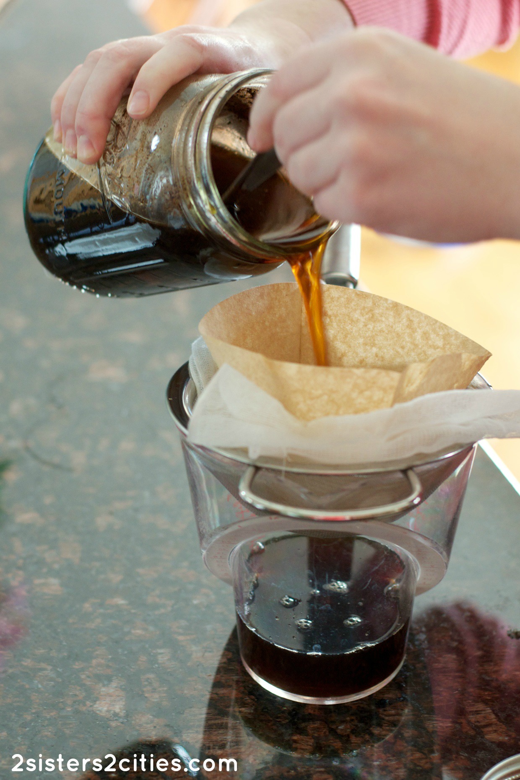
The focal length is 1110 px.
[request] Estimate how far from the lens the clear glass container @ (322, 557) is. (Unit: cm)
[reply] The camera is separated from the clear glass container @ (322, 557) by 53.7 cm.
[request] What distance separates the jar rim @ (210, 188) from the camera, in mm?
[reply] The jar rim @ (210, 188) has a depth from the camera of 496 mm.
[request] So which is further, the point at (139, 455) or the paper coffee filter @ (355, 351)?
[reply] Comparing how far the point at (139, 455) and the paper coffee filter @ (355, 351) are from the camera, the farther is the point at (139, 455).
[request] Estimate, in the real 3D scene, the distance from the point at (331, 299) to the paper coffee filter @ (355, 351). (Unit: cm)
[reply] The actual distance between the point at (331, 299) and the paper coffee filter @ (355, 351) is close to 2.8 cm.
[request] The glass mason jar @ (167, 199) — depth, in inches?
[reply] Relative to the camera, the glass mason jar @ (167, 199) sits at a depth of 20.3 in.
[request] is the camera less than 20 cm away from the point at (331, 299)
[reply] no
